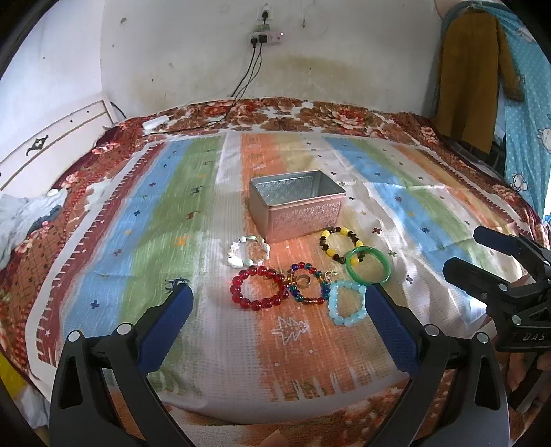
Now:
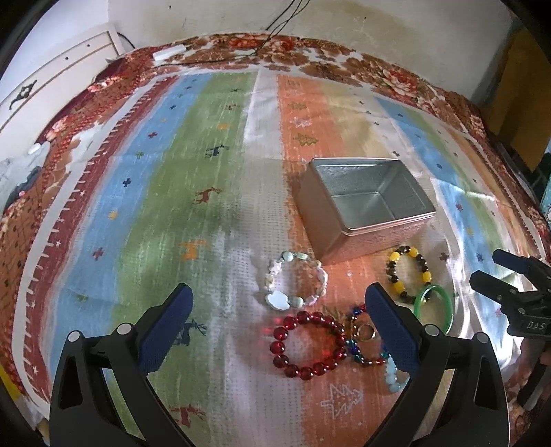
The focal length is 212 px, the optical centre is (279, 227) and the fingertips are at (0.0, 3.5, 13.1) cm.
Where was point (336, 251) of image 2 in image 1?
[271, 230]
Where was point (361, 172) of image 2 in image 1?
[294, 185]
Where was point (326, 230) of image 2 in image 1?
[262, 216]
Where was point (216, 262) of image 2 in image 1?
[196, 245]
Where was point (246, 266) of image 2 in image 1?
[215, 246]
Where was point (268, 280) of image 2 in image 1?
[229, 251]
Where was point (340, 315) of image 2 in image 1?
[282, 271]
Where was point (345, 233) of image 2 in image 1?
[268, 210]
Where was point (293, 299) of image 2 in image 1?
[246, 261]
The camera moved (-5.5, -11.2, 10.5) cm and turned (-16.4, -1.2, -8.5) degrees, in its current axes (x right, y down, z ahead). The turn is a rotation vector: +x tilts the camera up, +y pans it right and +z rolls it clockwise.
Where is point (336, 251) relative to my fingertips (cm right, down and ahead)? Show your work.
In image 1: (271, 230)
Lens distortion: small
With the camera's turn undone = (271, 230) rotated by (16.4, 1.2, 8.5) degrees = (280, 167)
Disparity in y = 167 - 251 = -84 px
Pixels from centre = 167 - 227 = -60 px
Depth = (focal length * move down - pixels from centre * move ahead) / disparity = (212 * (-11.2) - (-60) * 10.5) / (-84) = (-2374.4 - (-630)) / (-84) = -1744.4 / (-84) = 20.8 cm
Right of the camera: about 5.7 cm
Down from the camera: about 2.5 cm
From the fingertips = (right, down, depth) - fingertips = (5.7, 2.5, 20.8) - (0.0, 3.5, 13.1) = (5.7, -1.0, 7.7) cm
If I closed now, would that point be between the fingertips? no
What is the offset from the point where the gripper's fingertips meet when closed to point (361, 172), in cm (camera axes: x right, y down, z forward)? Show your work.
In image 1: (294, 185)
Lens distortion: too large to triangulate
Estimated depth: about 25.2 cm
Right of the camera: about 10.6 cm
Down from the camera: about -7.1 cm
From the fingertips = (right, down, depth) - fingertips = (10.6, -7.1, 25.2) - (0.0, 3.5, 13.1) = (10.6, -10.6, 12.1) cm
If I closed now, would that point be between the fingertips? no
